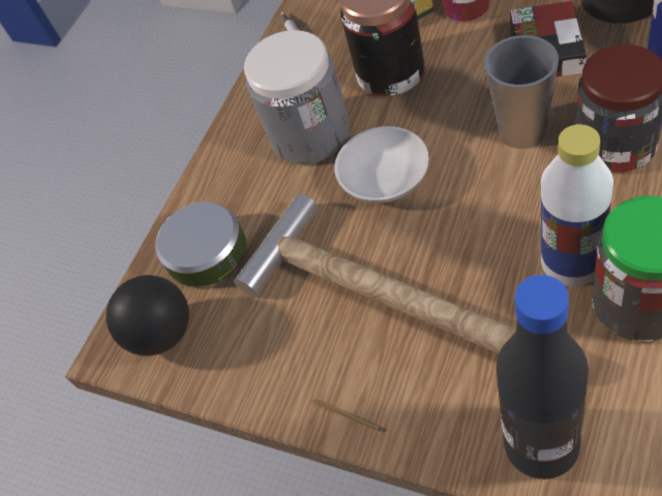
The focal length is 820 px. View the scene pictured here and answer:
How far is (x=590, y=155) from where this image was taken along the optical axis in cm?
59.8

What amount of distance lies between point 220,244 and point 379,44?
25.9 cm

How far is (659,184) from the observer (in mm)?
764

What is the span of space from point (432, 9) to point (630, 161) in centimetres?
32.4

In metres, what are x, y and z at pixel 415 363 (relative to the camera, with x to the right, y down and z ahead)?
(0.074, 0.101, 0.714)

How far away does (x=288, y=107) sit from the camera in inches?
31.25

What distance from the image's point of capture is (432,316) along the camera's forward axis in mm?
712

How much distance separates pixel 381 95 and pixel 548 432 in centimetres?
45.8

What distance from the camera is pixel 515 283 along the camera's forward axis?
2.418 feet

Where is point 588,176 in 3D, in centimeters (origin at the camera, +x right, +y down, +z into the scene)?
(19.5, -5.4, 61.5)

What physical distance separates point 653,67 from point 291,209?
14.06 inches

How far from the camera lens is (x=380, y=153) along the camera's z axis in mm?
850

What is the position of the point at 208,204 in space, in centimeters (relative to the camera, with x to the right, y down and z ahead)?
(-12.2, -4.4, 82.1)

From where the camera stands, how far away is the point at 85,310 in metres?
1.891

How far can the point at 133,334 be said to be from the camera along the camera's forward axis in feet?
2.374

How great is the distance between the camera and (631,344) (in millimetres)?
681

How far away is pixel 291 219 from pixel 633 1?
43.6 centimetres

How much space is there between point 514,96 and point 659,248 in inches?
8.59
